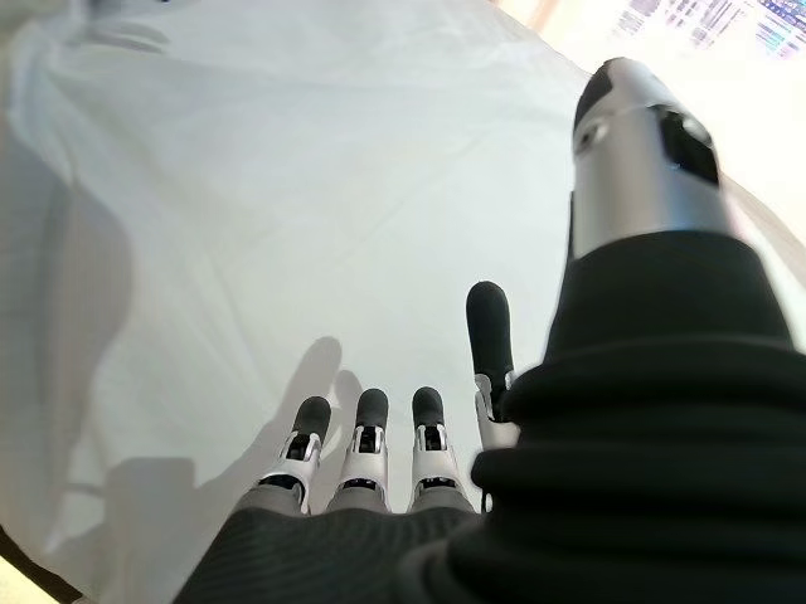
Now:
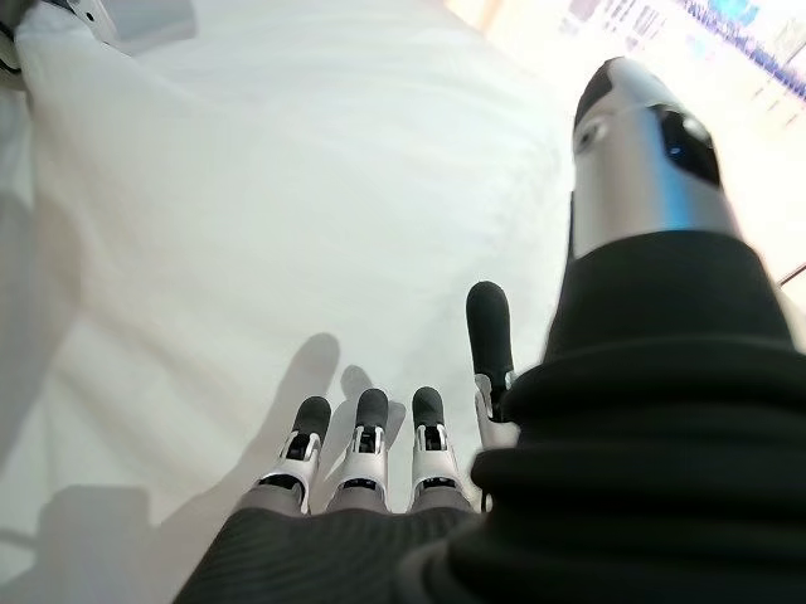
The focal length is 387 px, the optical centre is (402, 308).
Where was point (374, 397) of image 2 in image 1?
on the gripper
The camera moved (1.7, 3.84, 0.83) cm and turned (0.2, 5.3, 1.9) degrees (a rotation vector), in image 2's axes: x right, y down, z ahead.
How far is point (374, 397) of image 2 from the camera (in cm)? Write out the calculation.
In image 1: it moves with the camera, so can't triangulate
Estimated depth: about 15.5 cm
